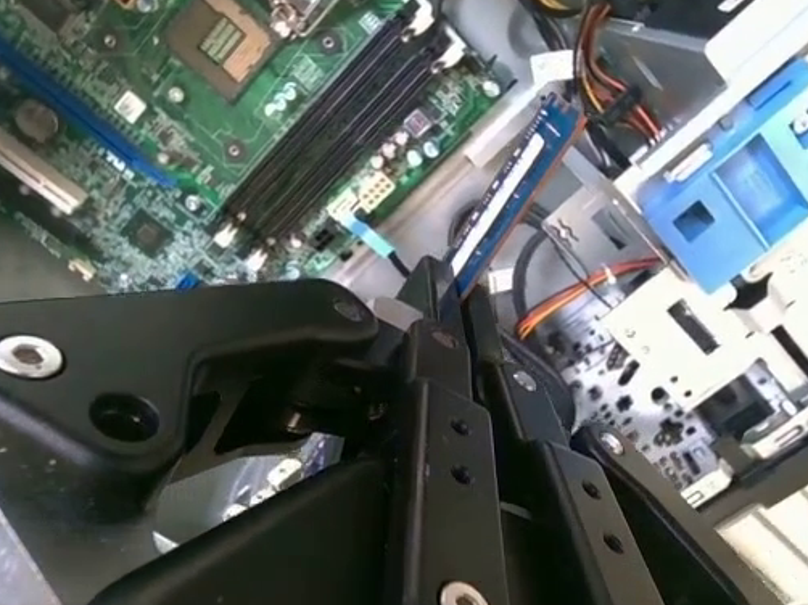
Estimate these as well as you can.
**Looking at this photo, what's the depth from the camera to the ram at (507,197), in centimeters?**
14.8 centimeters

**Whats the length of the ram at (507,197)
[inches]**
1.9 inches

